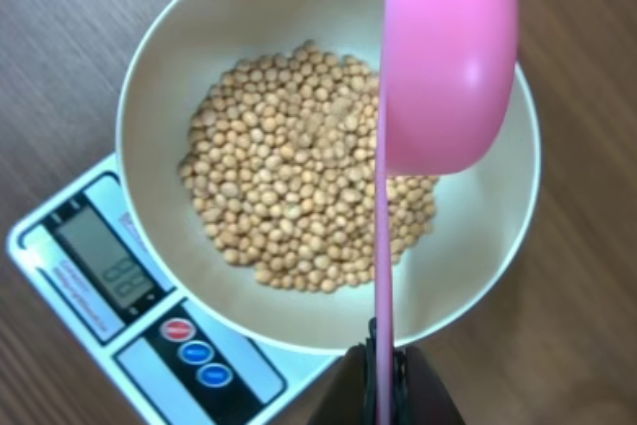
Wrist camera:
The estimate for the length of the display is 5 cm.
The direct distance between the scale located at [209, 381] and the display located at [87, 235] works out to 9 cm.
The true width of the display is 2 cm.
